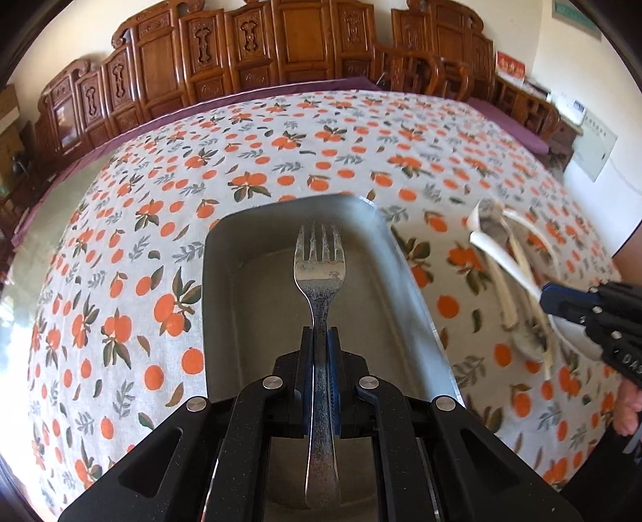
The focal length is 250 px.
<question>How far away does the surface at x=227, y=199 sit from the point where this was shot? [mm] Digits only.</question>
<answer>257</answer>
<question>distance from camera to the surface at x=438, y=123? [mm] Digits only.</question>
<answer>394</answer>
<question>At what distance from the camera does the surface at x=233, y=275 appear? [mm] Digits only.</question>
<answer>193</answer>
<question>At what distance from the camera does the surface at x=127, y=297 appear? [mm] Digits only.</question>
<answer>190</answer>
<question>For this image, is the camera closer to the surface at x=479, y=325 or not, when compared with the surface at x=324, y=473? Yes or no?</question>
<answer>No.</answer>
